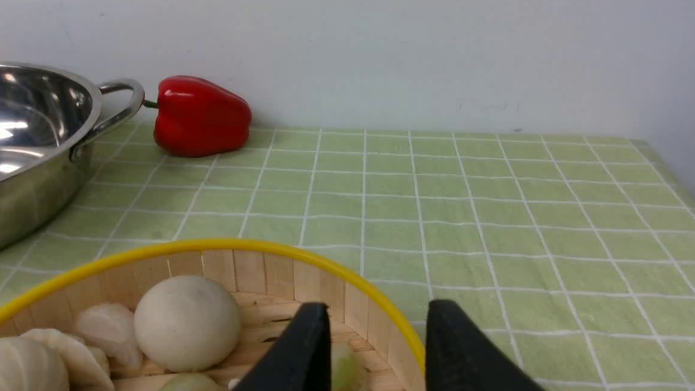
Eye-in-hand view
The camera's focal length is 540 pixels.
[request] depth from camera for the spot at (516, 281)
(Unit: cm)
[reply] Roughly 38.3 cm.
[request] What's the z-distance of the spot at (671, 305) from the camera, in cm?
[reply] It's roughly 36.2 cm from the lens.
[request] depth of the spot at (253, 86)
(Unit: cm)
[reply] I'd estimate 57.7 cm.
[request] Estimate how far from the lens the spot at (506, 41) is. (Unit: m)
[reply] I'd say 0.540 m.
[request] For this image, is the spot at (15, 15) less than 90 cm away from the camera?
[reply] yes
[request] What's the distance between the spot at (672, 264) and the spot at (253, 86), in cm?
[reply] Around 41.7 cm.
